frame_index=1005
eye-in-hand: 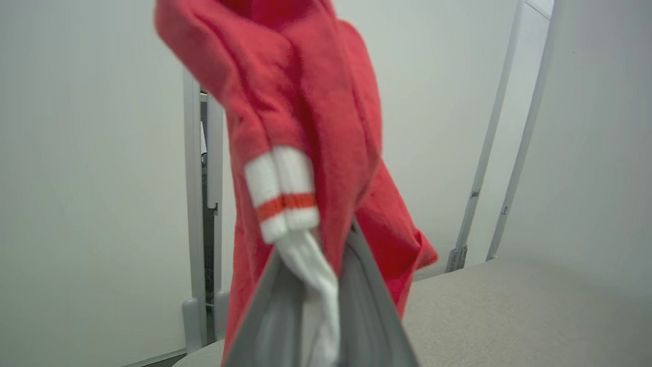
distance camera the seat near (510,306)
It's 55 cm away.

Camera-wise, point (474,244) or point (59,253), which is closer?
Point (59,253), it seems.

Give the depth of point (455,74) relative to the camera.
I'd estimate 79 cm.

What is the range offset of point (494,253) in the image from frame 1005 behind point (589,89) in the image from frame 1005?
Estimated 34 cm.

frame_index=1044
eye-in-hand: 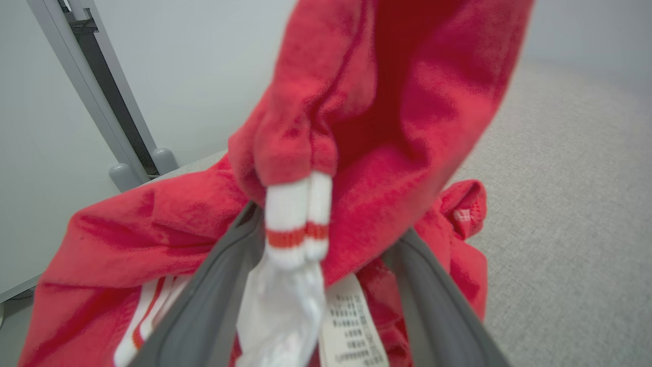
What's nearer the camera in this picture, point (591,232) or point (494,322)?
Point (494,322) is nearer.

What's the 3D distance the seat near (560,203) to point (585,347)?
12 cm or so.

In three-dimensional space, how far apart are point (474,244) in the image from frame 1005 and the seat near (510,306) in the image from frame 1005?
My estimate is 63 cm.

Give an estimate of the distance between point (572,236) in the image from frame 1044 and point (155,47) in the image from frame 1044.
That's roughly 61 cm.

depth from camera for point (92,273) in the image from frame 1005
52 cm, roughly.

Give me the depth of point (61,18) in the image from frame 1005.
Roughly 39 cm from the viewpoint.

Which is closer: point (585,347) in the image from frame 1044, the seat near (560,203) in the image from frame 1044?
Looks like point (585,347) in the image from frame 1044.

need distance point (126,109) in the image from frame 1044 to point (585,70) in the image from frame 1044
96 cm

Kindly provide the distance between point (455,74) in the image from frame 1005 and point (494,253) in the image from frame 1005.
About 76 cm.

